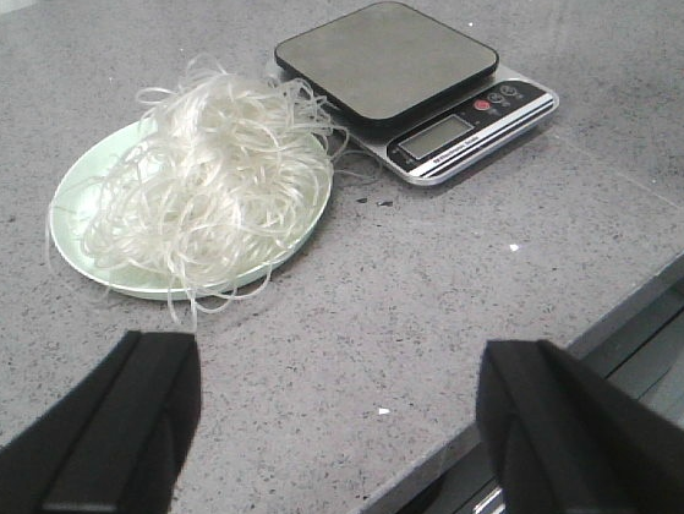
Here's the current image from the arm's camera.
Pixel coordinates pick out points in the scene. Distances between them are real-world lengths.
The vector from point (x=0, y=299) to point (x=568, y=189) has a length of 37.1 cm.
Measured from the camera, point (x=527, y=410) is 9.0 cm away.
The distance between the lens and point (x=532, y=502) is 8.4 cm.
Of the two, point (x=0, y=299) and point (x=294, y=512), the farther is point (x=0, y=299).
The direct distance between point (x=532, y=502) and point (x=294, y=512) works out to 21.4 cm.
